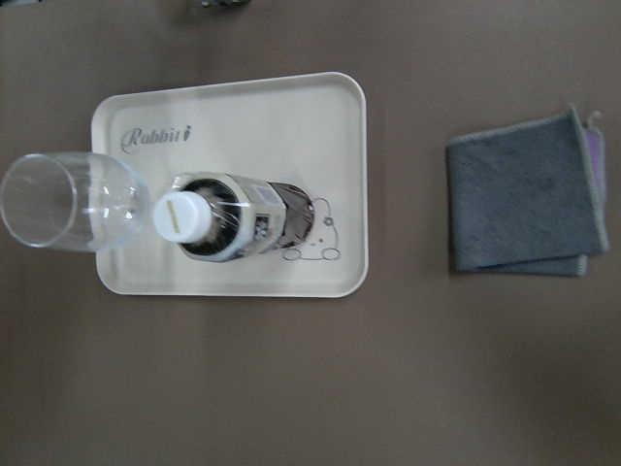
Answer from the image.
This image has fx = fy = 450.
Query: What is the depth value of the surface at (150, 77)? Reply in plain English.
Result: The surface at (150, 77) appears at a camera distance of 0.494 m.
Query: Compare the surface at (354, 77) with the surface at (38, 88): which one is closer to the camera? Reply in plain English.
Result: When the surface at (354, 77) and the surface at (38, 88) are compared by distance to the camera, the closer is the surface at (354, 77).
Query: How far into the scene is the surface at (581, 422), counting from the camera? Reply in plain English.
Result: The picture puts the surface at (581, 422) at a depth of 0.403 m.
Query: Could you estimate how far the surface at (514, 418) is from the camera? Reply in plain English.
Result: In camera coordinates, the surface at (514, 418) has a depth of 0.417 m.
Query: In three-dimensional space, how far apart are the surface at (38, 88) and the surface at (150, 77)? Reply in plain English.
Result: The Euclidean distance from the surface at (38, 88) to the surface at (150, 77) measures 0.152 m.
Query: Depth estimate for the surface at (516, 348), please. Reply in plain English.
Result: The camera sees the surface at (516, 348) at a depth of 0.414 m.
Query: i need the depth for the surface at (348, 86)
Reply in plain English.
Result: The depth at the surface at (348, 86) is 0.437 m.
